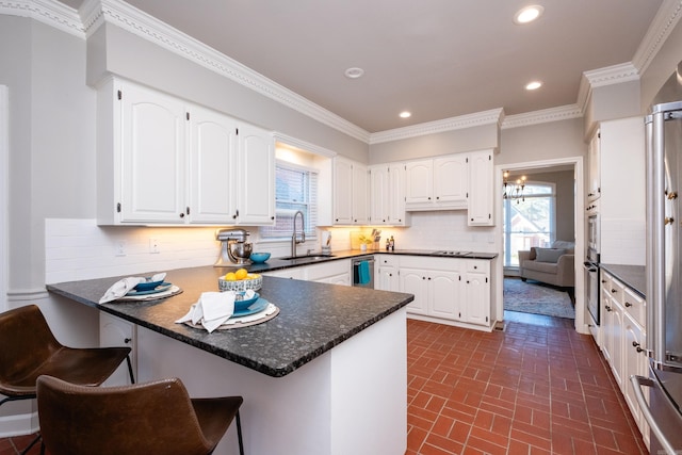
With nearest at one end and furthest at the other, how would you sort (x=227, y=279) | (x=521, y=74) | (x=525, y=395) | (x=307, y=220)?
(x=227, y=279) < (x=525, y=395) < (x=521, y=74) < (x=307, y=220)

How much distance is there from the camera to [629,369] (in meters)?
1.99

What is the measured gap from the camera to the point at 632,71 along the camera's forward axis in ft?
9.09

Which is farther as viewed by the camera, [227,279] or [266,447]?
[227,279]

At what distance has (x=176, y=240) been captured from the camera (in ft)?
8.70

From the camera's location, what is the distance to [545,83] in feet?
10.2

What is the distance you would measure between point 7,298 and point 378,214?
13.1 feet

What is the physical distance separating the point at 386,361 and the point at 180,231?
7.02 feet

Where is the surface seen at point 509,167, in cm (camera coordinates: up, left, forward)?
(79, -224, 406)

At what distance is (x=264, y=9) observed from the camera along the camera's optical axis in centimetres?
208

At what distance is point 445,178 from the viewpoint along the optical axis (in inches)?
165

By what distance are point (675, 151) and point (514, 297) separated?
16.9 ft

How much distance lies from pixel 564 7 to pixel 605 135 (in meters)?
1.45

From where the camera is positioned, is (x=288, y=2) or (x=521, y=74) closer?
(x=288, y=2)

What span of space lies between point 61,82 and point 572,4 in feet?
11.3

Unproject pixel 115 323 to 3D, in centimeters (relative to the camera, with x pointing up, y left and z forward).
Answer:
(-58, 137, 185)

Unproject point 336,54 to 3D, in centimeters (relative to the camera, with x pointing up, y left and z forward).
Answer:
(149, 4, 263)

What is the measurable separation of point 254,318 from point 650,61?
11.7ft

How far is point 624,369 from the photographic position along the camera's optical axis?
82.3 inches

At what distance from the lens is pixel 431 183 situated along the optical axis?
431 cm

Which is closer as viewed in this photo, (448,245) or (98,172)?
(98,172)

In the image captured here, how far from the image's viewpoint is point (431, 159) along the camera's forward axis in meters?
4.32

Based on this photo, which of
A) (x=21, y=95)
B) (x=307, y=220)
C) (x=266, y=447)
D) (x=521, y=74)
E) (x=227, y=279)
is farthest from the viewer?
(x=307, y=220)
